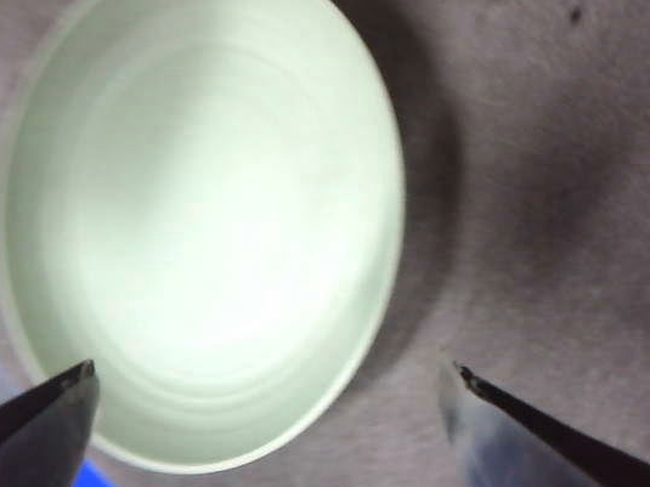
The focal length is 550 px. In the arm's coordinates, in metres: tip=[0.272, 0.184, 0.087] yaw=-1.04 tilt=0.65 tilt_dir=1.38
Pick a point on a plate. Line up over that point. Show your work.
Plate: pixel (201, 222)
Going straight down, the gripper lands at: (351, 354)
Error right in the picture ≈ -0.070 m
Error up in the picture ≈ 0.048 m
Picture right, in the arm's axes = (cos(yaw), sin(yaw)) = (cos(-1.04), sin(-1.04)) = (0.506, -0.862)
Picture up, in the arm's axes = (-sin(yaw), cos(yaw)) = (0.862, 0.506)
Move = error right · picture right + error up · picture up = -0.070 · (0.506, -0.862) + 0.048 · (0.862, 0.506) = (0.006, 0.085) m
Goal = tip + move = (0.272, 0.184) + (0.006, 0.085) = (0.278, 0.269) m
Distance to move = √(0.006² + 0.085²) = 0.085 m
Already lined up (within 0.02 m)? 0.085 ≥ 0.02, so no
